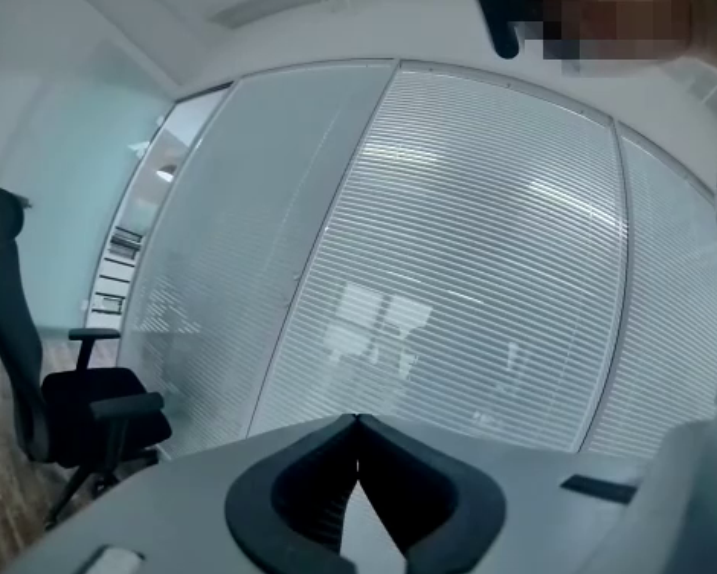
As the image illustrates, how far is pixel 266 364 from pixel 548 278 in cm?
98.9

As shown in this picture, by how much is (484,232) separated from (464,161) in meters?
0.289

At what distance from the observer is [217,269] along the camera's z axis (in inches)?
36.30

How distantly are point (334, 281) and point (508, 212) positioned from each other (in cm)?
62.2

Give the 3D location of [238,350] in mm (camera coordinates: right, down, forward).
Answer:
(-469, 245, 818)

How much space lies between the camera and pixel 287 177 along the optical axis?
926 millimetres

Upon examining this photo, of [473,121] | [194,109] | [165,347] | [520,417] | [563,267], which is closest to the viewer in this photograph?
[520,417]

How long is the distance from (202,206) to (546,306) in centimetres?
152.6

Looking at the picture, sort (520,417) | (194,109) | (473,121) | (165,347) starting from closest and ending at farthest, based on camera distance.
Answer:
1. (520,417)
2. (473,121)
3. (165,347)
4. (194,109)

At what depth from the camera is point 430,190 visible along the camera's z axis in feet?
2.474

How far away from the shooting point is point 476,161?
0.735 meters

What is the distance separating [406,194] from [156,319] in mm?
1351

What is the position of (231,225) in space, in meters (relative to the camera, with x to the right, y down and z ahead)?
(-0.574, -0.288, 0.952)

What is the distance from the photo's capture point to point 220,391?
805 millimetres

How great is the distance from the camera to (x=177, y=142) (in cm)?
166.6

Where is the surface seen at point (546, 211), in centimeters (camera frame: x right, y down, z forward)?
(62.9, -26.0, 64.1)

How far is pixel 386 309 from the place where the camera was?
711 mm

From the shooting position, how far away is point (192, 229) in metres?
1.018

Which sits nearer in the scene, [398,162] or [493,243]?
[493,243]

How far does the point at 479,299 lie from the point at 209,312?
40.89 inches

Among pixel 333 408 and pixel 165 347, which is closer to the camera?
pixel 333 408

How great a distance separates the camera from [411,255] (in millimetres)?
726

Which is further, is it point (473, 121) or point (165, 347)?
point (165, 347)
